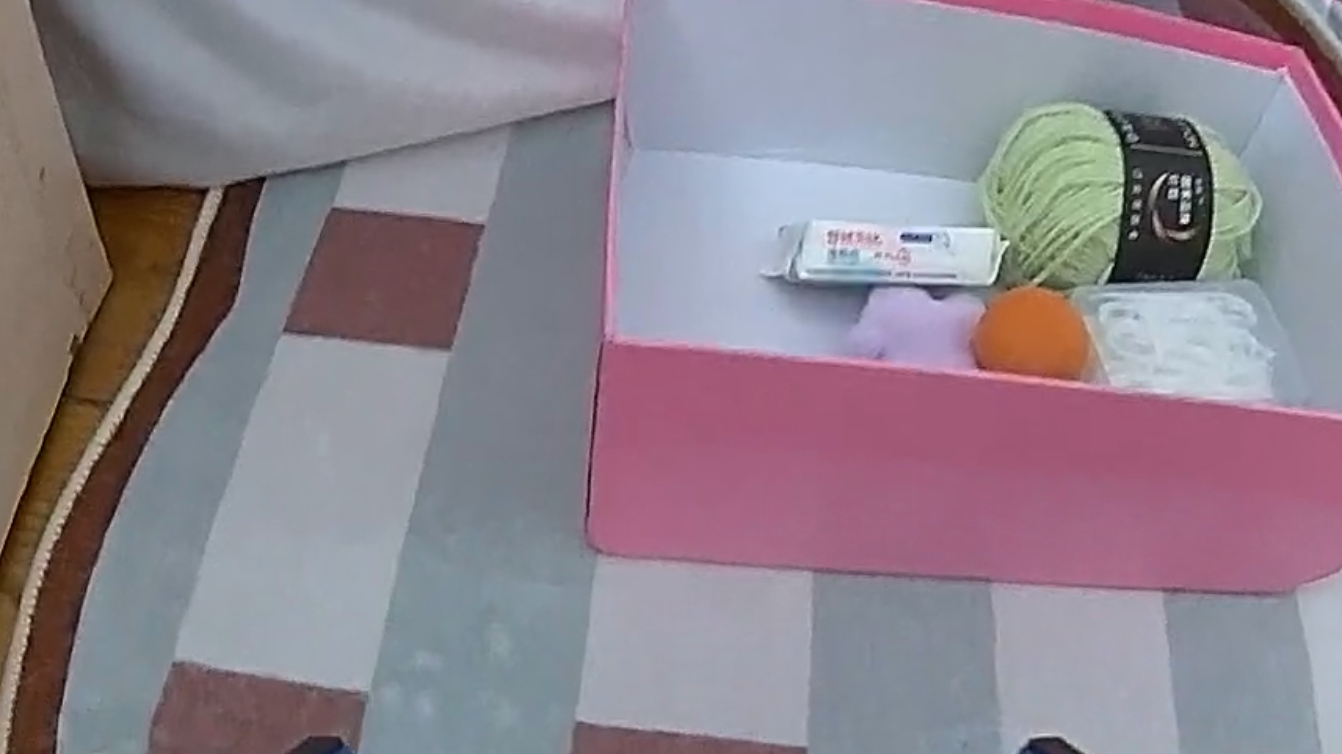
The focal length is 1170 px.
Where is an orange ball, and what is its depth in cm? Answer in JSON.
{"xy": [1033, 331], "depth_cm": 38.6}
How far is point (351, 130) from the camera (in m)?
0.45
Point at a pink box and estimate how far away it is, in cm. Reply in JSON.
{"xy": [789, 83], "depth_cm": 45.9}
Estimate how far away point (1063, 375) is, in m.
0.39
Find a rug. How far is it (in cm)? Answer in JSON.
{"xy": [328, 514], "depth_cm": 38.0}
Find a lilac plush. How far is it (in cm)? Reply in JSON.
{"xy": [902, 323], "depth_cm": 41.2}
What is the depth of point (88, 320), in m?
0.41
